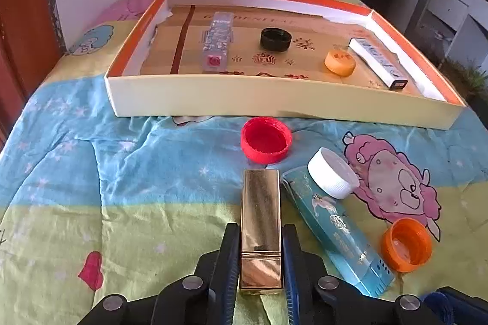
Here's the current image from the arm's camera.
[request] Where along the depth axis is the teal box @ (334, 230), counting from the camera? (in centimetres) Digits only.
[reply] 13
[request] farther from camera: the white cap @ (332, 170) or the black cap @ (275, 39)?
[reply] black cap
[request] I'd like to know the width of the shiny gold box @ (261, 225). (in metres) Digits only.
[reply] 0.02
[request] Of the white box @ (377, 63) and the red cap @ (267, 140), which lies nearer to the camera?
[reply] red cap
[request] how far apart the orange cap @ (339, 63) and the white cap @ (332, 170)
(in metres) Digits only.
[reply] 0.14
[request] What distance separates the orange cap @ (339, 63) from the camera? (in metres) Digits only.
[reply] 0.23
